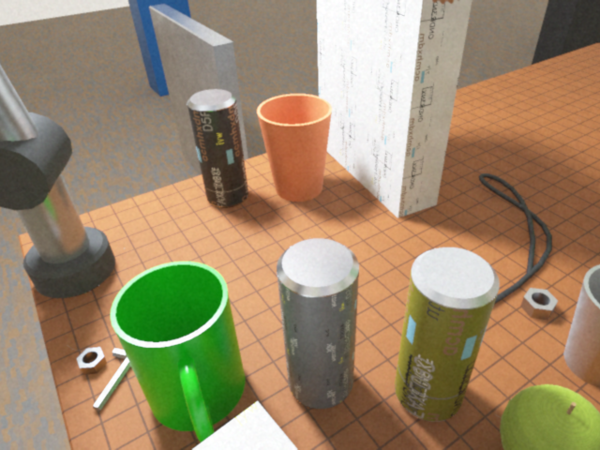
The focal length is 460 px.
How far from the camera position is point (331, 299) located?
0.28 meters

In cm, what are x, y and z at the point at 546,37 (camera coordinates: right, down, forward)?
(112.4, -85.4, 204.4)

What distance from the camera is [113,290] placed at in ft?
1.54

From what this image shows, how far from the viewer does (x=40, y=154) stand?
38.5cm

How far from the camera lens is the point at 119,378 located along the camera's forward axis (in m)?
0.38

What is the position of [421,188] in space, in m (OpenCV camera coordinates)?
(0.142, -0.042, 0.528)

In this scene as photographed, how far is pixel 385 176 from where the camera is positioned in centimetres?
53.7

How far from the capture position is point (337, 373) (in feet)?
1.07

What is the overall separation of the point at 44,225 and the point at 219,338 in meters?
0.22

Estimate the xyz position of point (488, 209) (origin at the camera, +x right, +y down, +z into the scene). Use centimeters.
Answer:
(22.9, -1.9, 54.5)

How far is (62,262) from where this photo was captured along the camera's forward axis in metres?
0.45

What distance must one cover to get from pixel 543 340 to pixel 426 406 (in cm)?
14.2

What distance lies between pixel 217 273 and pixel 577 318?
277mm

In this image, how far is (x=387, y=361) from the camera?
0.39m

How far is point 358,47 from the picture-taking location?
50.9 centimetres

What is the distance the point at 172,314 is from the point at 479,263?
237 mm

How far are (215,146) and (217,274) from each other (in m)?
0.22

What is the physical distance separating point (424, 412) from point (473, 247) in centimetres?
22.1
